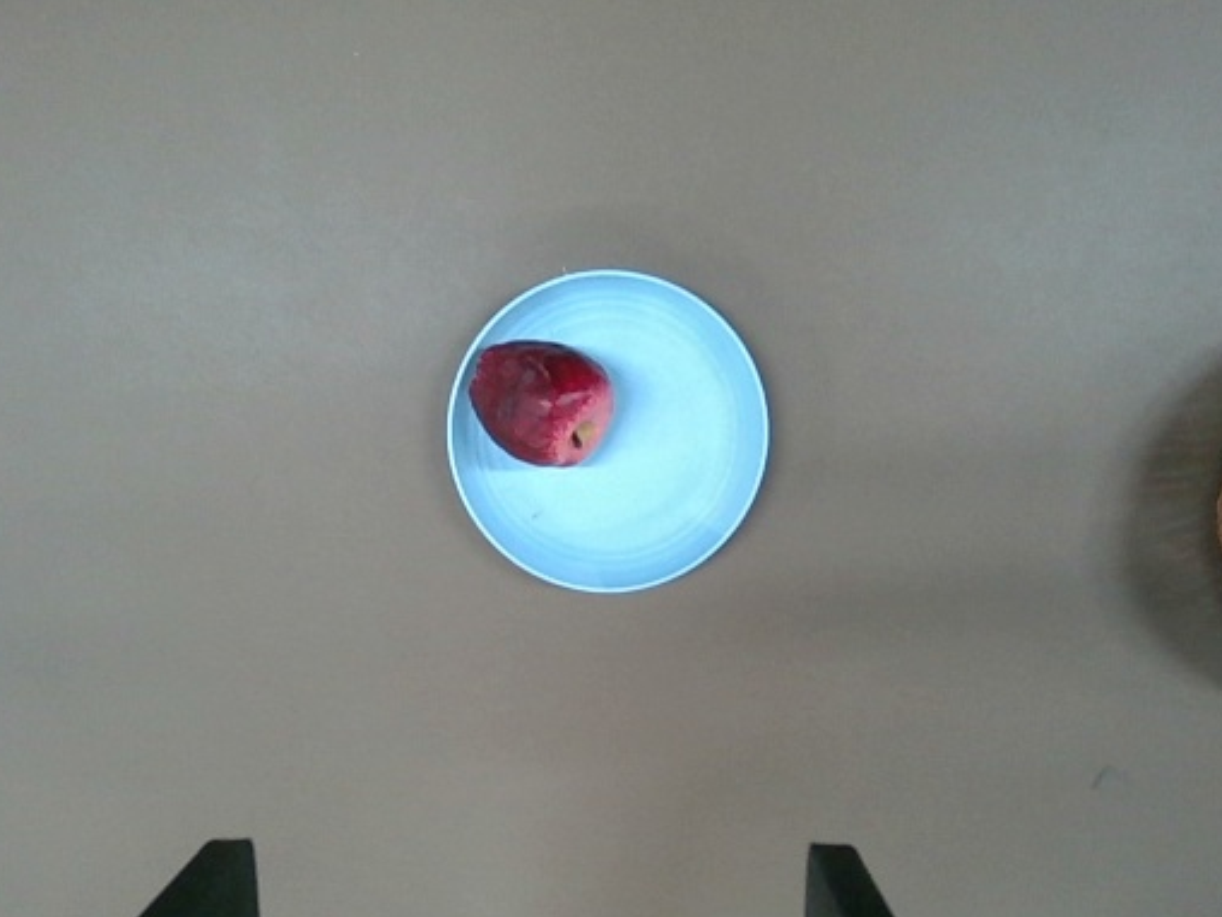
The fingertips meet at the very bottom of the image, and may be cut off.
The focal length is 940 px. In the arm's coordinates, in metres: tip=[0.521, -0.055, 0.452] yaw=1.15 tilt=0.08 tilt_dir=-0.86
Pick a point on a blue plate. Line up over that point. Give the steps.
Blue plate: at (621, 523)
Where the gripper would land: (598, 530)
Gap right in the picture ≈ 0.015 m
Gap up in the picture ≈ 0.004 m
Picture right, in the arm's axes = (cos(yaw), sin(yaw)) = (cos(1.15), sin(1.15)) = (0.408, 0.913)
Picture up, in the arm's axes = (-sin(yaw), cos(yaw)) = (-0.913, 0.408)
Move = gap right * picture right + gap up * picture up = 0.015 * (0.408, 0.913) + 0.004 * (-0.913, 0.408) = (0.002, 0.015) m
Target = tip + move = (0.521, -0.055) + (0.002, 0.015) = (0.523, -0.040) m
Distance to move = sqrt(0.002^2 + 0.015^2) = 0.015 m
Lined up to begin with (within 0.02 m)? 0.015 < 0.02, so yes
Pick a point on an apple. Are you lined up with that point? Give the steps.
Apple: at (542, 398)
Where the gripper would land: (598, 530)
Gap right in the picture ≈ -0.029 m
Gap up in the picture ≈ 0.086 m
Picture right, in the arm's axes = (cos(yaw), sin(yaw)) = (cos(1.15), sin(1.15)) = (0.408, 0.913)
Picture up, in the arm's axes = (-sin(yaw), cos(yaw)) = (-0.913, 0.408)
Move = gap right * picture right + gap up * picture up = -0.029 * (0.408, 0.913) + 0.086 * (-0.913, 0.408) = (-0.090, 0.009) m
Target = tip + move = (0.521, -0.055) + (-0.090, 0.009) = (0.431, -0.046) m
Distance to move = sqrt((-0.090)^2 + 0.009^2) = 0.090 m
Lined up (within 0.02 m)? 0.090 >= 0.02, so no
